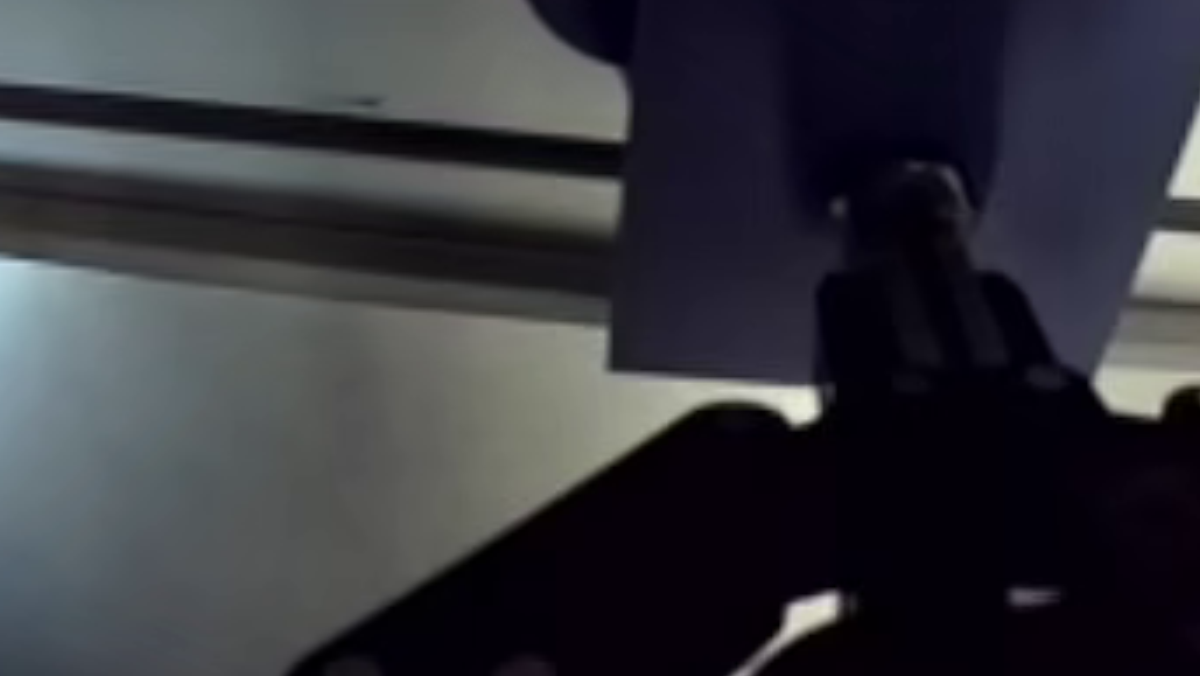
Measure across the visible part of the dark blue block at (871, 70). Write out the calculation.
Physical span ~ 7.4 cm
Endpoints: (629, 53), (1198, 95)
Span in pixels = sqrt((1198 - 629)**2 + (95 - 53)**2) = 571 px
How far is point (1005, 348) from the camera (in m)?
0.146
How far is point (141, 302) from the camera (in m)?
0.272
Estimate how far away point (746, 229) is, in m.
0.179
